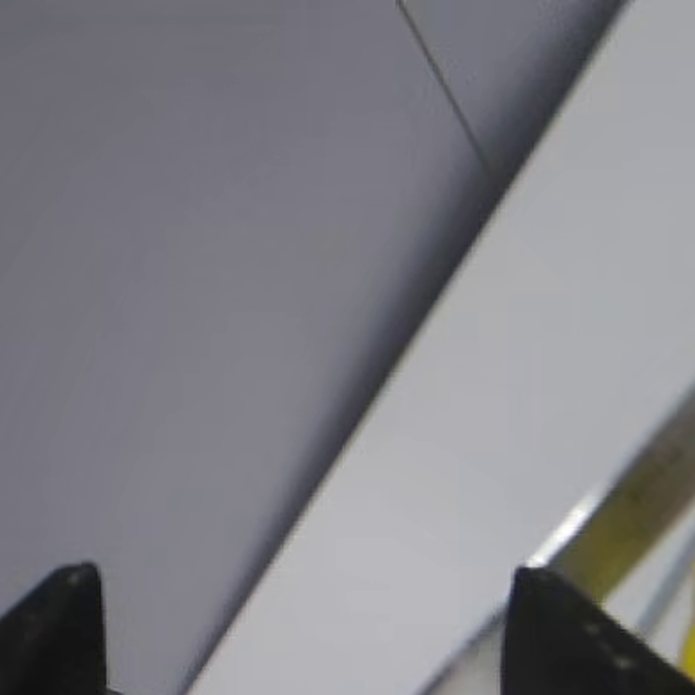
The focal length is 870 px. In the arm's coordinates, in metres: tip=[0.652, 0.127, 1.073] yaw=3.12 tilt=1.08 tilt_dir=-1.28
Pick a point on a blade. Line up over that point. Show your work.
Blade: pixel (605, 536)
Spot straight below the gripper: below the image
Error right in the image ~ 0.005 m
Error up in the image ~ 0.143 m
Image right, in the arm's axes = (cos(yaw), sin(yaw)) = (cos(3.12), sin(3.12)) = (-1.000, 0.022)
Image up, in the arm's axes = (-sin(yaw), cos(yaw)) = (-0.022, -1.000)
Move = error right * image right + error up * image up = 0.005 * (-1.000, 0.022) + 0.143 * (-0.022, -1.000) = (-0.008, -0.143) m
New position = tip + move = (0.652, 0.127) + (-0.008, -0.143) = (0.644, -0.016) m
Distance to move = sqrt((-0.008)**2 + (-0.143)**2) = 0.143 m
Already lined up (within 0.02 m)? 0.143 >= 0.02, so no
